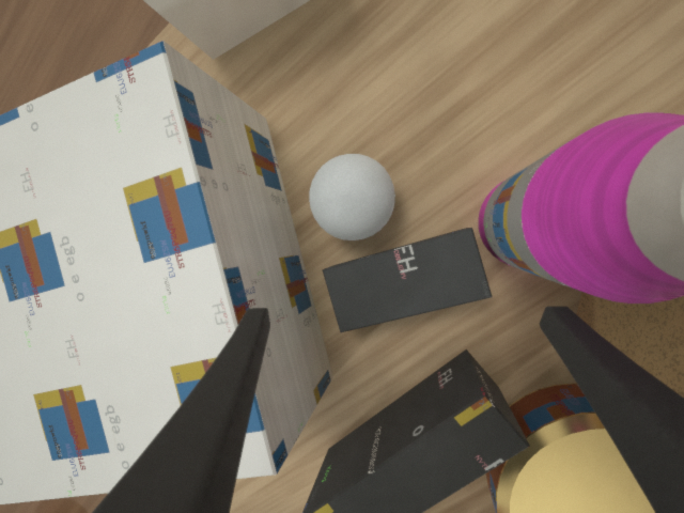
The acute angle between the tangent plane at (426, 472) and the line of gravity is 90 degrees.
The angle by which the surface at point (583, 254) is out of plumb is 22 degrees.
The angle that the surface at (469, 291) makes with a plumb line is 90 degrees.
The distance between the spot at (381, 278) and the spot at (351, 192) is 4.2 centimetres.
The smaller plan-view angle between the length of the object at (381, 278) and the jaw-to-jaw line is 16 degrees.
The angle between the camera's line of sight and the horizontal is 77 degrees.
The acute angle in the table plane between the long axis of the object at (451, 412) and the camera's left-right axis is 41 degrees.
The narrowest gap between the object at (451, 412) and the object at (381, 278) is 2.7 centimetres.
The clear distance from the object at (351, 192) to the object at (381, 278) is 0.9 centimetres.
